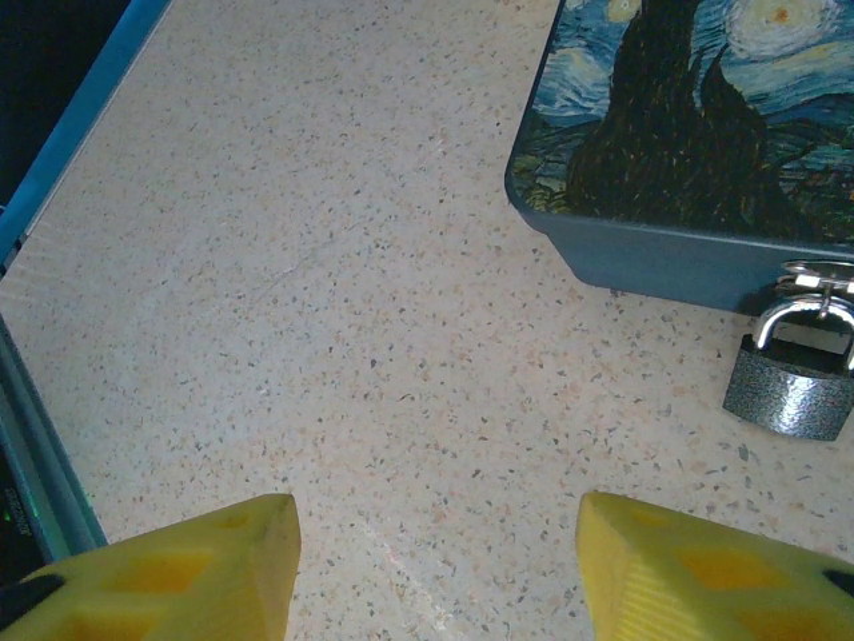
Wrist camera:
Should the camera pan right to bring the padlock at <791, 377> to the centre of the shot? Yes
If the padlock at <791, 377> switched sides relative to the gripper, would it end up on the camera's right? No
